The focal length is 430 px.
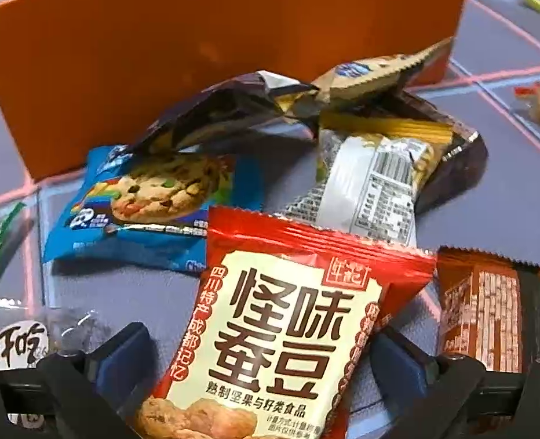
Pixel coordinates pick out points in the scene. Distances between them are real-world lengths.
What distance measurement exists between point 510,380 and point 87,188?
0.178 m

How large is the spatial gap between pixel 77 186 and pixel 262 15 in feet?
0.425

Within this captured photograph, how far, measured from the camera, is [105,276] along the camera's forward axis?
176 mm

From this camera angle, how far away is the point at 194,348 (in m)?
0.128

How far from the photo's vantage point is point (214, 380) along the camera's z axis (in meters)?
0.122

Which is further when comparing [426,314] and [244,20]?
[244,20]

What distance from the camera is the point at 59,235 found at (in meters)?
0.170

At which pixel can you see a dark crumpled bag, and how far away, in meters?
[220, 112], 0.177 meters

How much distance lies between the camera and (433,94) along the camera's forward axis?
0.277 m

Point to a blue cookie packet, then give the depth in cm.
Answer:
[150,205], 17.2 cm

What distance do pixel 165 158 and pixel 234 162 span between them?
33 mm

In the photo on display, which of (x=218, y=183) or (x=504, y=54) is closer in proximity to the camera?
(x=218, y=183)

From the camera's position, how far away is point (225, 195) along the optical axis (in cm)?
18.6

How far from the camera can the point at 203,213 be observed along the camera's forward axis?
0.573 feet

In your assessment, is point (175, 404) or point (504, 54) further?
point (504, 54)

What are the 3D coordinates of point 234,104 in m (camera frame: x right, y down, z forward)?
(-0.015, -0.048, 0.176)

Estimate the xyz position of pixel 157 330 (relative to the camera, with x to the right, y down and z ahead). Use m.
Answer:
(-0.044, 0.043, 0.161)

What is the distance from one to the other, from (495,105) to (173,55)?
224 millimetres

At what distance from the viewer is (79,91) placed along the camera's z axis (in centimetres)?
18.8

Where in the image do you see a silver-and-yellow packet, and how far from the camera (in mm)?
(371, 176), 172 mm

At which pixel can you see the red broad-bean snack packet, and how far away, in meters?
[290,333], 0.129 meters
